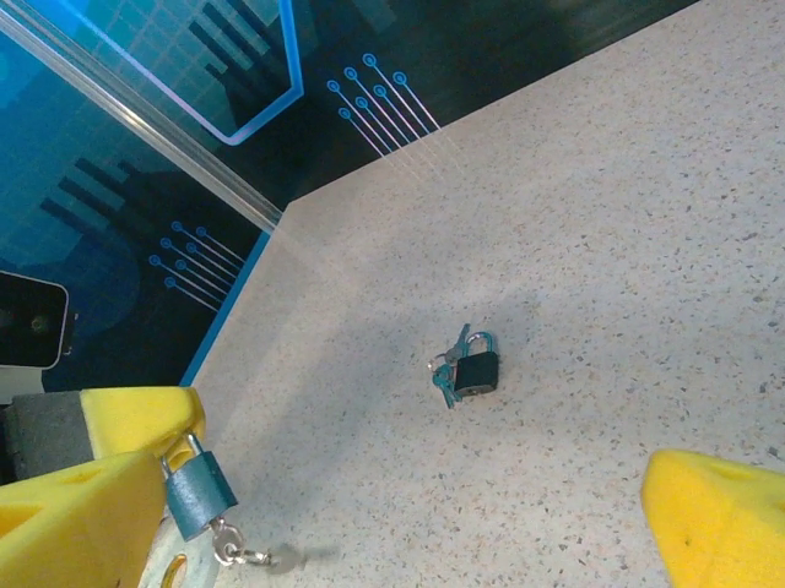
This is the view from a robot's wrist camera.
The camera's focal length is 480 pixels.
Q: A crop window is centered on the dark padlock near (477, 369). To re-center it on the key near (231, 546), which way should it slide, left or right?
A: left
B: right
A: A
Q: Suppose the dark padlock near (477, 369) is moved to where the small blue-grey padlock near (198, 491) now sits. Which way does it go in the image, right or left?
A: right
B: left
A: B
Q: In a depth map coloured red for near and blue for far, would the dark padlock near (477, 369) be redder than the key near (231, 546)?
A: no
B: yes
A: A
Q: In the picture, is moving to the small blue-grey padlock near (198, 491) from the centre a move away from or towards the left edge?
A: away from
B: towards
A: B
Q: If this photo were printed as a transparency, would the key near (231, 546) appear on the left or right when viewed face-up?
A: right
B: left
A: B
